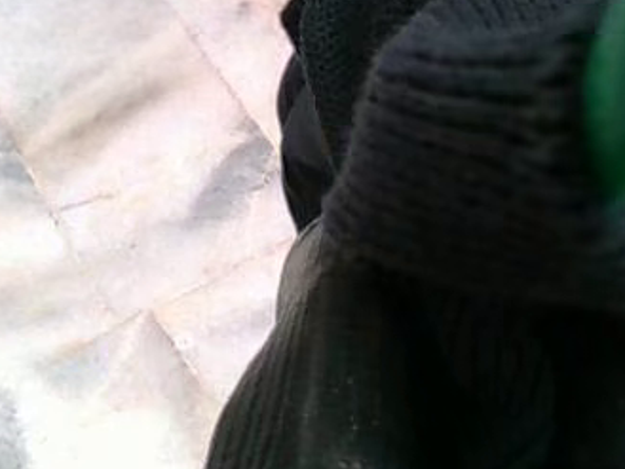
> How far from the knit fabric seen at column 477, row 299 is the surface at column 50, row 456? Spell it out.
Ninety centimetres
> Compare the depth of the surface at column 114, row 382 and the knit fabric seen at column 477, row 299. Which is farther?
The surface at column 114, row 382
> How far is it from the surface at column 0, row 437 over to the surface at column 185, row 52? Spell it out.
Sixty-five centimetres
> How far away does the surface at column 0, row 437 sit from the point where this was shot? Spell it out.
Eighty-nine centimetres
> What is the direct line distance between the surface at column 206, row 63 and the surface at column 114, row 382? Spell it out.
Fifty-five centimetres
